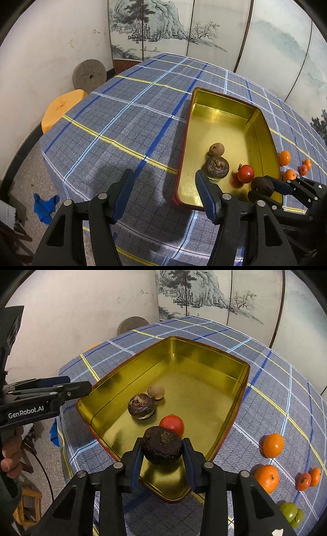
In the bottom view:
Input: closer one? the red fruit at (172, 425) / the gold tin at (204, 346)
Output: red fruit
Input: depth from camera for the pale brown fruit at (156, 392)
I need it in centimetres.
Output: 18.4
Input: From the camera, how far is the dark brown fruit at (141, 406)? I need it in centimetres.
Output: 16.5
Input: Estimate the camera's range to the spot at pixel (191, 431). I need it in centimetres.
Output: 16.6
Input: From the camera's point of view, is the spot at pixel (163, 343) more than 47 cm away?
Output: no
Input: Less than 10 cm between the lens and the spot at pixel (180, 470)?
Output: no
